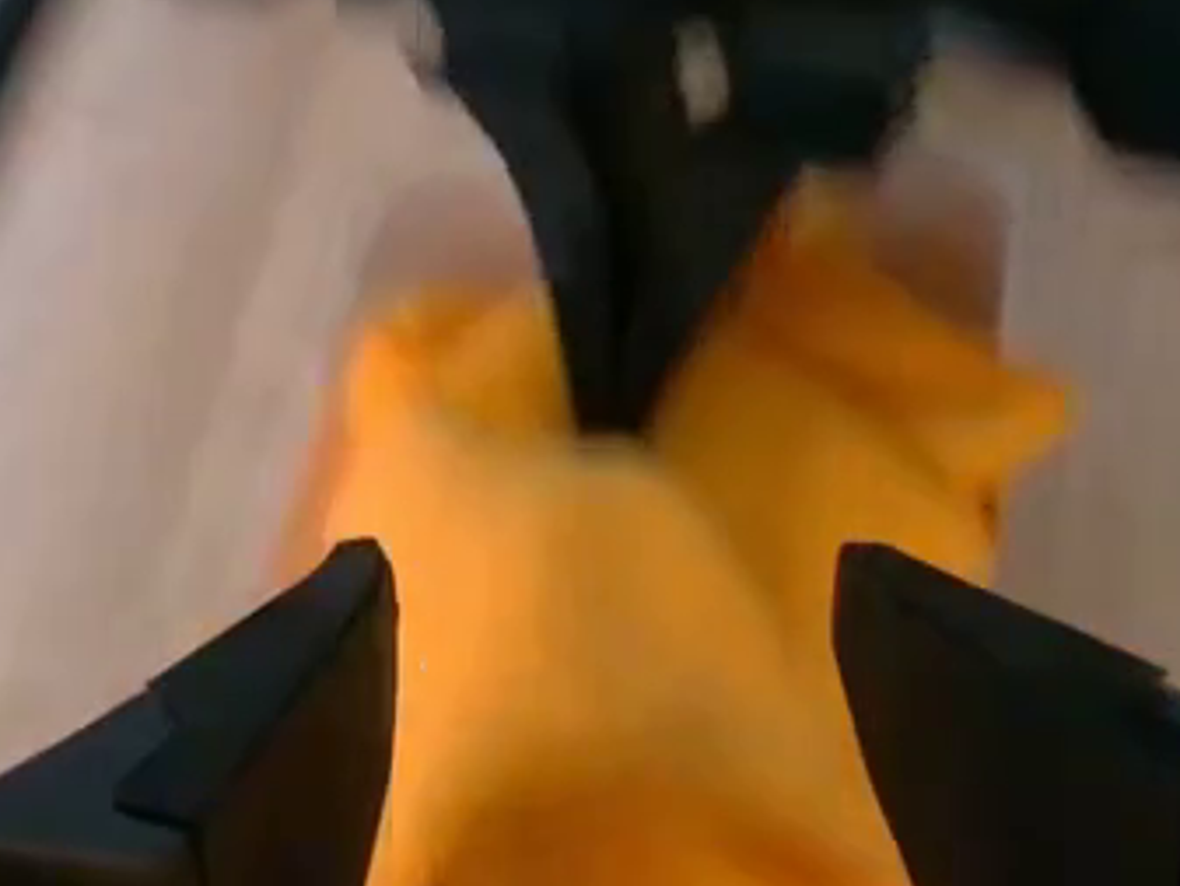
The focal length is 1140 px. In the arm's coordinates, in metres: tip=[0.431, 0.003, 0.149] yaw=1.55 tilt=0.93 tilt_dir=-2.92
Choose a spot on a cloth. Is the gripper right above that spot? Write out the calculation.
Cloth: at (639, 880)
Spot straight below the gripper: (721, 766)
Error right in the picture ≈ -0.015 m
Error up in the picture ≈ -0.013 m
Picture right, in the arm's axes = (cos(yaw), sin(yaw)) = (cos(1.55), sin(1.55)) = (0.021, 1.000)
Picture up, in the arm's axes = (-sin(yaw), cos(yaw)) = (-1.000, 0.021)
Move = error right × picture right + error up × picture up = -0.015 × (0.021, 1.000) + (-0.013) × (-1.000, 0.021) = (0.013, -0.015) m
Goal = tip + move = (0.431, 0.003) + (0.013, -0.015) = (0.444, -0.012) m
Distance to move = √(0.013² + (-0.015)²) = 0.01985 m
Lined up (within 0.02 m)? 0.01985 < 0.02, so yes
